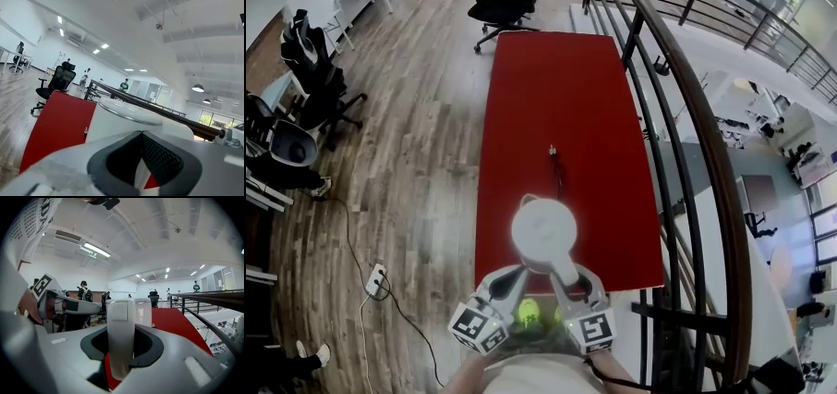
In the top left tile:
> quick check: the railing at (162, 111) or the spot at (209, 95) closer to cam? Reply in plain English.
The railing at (162, 111) is closest.
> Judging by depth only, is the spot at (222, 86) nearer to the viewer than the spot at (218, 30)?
No
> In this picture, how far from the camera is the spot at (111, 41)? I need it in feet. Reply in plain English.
Depth: 7.5 feet.
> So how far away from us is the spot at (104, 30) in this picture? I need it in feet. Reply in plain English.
Roughly 6.9 feet.
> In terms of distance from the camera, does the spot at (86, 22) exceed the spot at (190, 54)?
No
